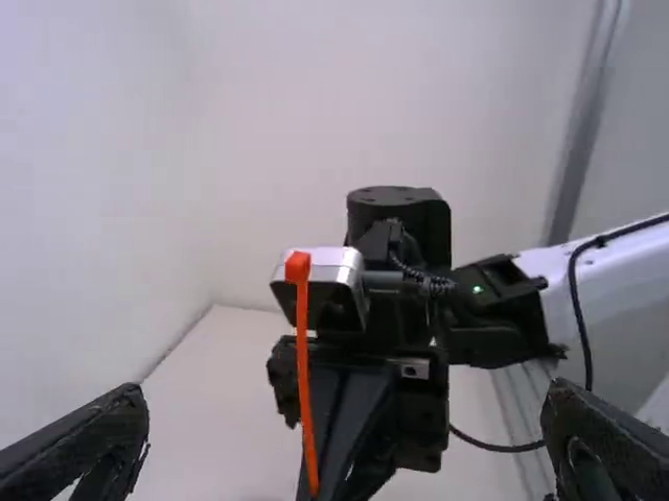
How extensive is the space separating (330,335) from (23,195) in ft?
1.645

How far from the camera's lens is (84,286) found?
0.622m

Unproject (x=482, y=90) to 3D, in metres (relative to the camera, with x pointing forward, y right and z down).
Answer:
(0.788, 0.270, -0.320)

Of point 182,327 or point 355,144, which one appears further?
point 182,327

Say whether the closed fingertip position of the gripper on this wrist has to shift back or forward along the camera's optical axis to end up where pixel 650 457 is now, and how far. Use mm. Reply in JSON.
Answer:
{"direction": "back", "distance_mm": 33}

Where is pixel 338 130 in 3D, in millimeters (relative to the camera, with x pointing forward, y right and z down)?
(859, -11, -260)

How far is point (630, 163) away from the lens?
0.769 meters

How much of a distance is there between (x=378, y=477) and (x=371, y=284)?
0.101 m

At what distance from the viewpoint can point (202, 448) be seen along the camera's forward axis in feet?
2.081

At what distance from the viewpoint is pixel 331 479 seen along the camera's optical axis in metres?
0.171

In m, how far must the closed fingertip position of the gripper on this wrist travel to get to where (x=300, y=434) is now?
0.641

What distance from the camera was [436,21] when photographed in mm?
759

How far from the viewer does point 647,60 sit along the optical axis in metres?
0.705

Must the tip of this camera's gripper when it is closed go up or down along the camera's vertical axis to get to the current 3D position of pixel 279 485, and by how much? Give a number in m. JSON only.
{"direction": "down", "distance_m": 0.298}

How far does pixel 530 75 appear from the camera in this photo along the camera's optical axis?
766 millimetres

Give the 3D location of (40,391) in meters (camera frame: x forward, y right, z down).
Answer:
(0.556, -0.418, 0.189)

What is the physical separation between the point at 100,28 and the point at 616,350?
117.4cm

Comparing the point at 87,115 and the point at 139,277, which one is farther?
the point at 139,277

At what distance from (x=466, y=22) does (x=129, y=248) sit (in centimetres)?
74.3

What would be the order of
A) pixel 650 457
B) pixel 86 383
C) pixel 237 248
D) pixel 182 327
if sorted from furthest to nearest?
1. pixel 237 248
2. pixel 182 327
3. pixel 86 383
4. pixel 650 457

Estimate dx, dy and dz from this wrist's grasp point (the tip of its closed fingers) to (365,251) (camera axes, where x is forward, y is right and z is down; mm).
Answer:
(108, 10, -36)

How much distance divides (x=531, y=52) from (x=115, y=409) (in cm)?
88.0

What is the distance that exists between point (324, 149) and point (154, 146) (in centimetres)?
33.7

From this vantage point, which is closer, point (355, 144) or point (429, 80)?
point (429, 80)

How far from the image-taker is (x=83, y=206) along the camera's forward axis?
1.991 feet

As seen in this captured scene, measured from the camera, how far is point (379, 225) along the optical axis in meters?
0.225

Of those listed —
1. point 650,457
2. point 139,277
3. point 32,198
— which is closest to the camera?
point 650,457
